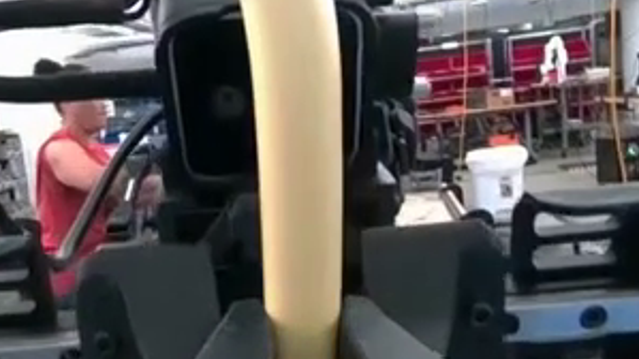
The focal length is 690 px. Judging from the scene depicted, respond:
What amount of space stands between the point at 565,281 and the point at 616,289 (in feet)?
0.041

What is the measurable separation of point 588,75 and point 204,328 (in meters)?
5.900

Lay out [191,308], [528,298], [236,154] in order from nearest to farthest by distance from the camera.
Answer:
[191,308]
[528,298]
[236,154]

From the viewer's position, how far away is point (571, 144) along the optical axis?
5554mm

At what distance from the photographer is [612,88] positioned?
18.022 ft

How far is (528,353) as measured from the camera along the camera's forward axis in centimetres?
18.7

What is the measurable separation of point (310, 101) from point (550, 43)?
585.5cm

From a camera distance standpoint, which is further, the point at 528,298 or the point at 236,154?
the point at 236,154

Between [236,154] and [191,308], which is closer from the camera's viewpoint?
[191,308]

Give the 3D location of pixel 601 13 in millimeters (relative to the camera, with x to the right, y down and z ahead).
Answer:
(2129, -1257, 5758)

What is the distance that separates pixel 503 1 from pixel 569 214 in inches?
229.85

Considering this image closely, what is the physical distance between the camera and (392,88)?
18.7 centimetres

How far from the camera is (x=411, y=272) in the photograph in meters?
0.155

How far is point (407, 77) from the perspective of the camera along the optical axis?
18.6cm

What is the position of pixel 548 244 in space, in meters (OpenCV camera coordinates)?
(0.057, 0.017, 0.185)

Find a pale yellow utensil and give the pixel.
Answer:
[276,165]

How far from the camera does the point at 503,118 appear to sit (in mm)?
5524

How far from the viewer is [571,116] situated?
5574 millimetres
